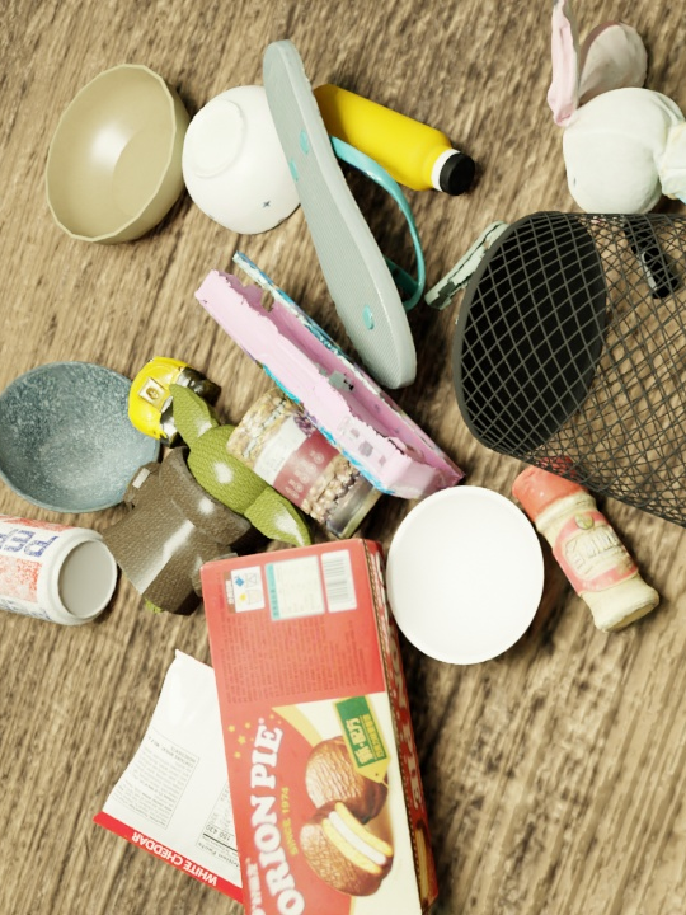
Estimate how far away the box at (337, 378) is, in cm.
80.5
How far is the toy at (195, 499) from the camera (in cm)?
86.3
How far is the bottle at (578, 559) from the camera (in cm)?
70.2
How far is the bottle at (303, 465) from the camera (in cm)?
79.7
